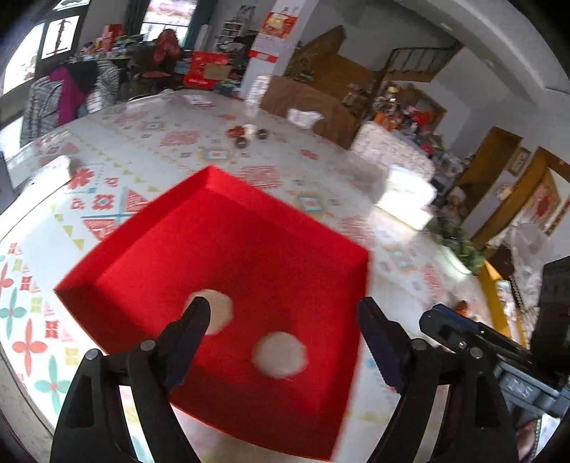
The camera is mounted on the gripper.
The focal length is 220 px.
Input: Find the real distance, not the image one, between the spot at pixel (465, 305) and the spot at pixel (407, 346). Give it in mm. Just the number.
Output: 364
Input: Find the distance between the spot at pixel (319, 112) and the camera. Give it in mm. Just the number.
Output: 786
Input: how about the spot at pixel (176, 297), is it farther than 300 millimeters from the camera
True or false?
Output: false
